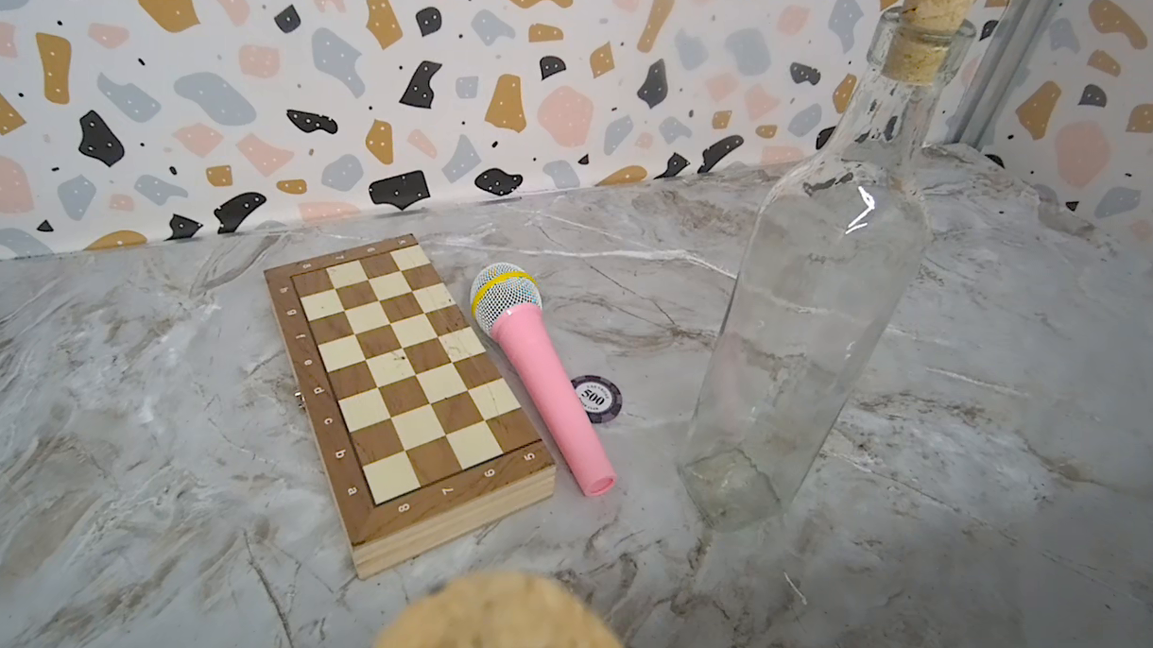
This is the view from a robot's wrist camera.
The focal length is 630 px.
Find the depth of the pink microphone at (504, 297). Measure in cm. The pink microphone at (504, 297) sits about 44.3 cm away.
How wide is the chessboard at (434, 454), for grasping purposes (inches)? That'd be about 4.6 in.
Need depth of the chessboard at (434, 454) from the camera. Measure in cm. 36.5 cm from the camera.
